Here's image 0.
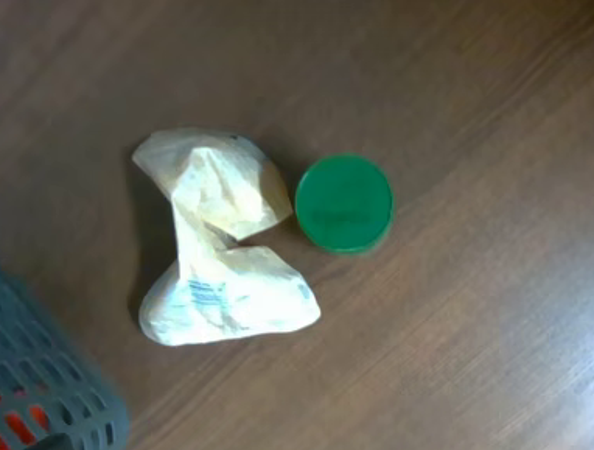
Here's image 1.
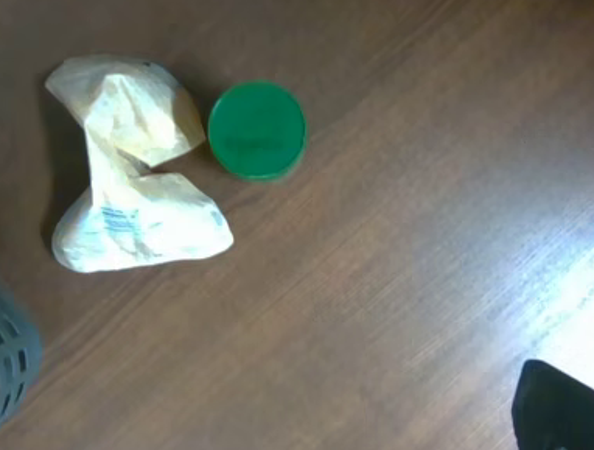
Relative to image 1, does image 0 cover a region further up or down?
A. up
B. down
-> A
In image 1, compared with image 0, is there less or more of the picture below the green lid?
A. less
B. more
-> B
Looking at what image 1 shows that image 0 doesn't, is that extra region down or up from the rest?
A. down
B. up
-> A
